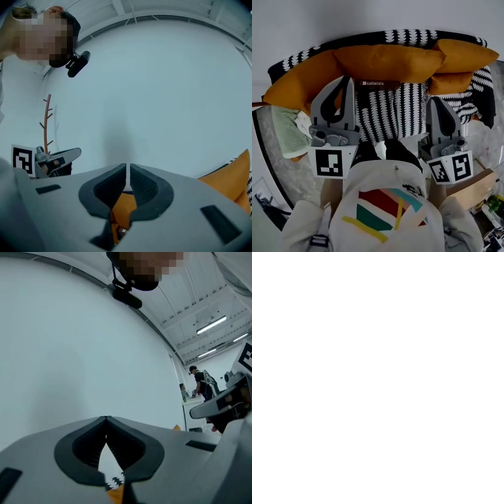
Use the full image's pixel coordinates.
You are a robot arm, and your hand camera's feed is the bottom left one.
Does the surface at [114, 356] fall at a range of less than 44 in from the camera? Yes
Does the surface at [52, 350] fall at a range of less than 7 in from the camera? No
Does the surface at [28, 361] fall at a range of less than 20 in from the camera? Yes
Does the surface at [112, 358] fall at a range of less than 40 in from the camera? Yes
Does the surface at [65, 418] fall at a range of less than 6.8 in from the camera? No
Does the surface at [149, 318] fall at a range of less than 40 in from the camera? No
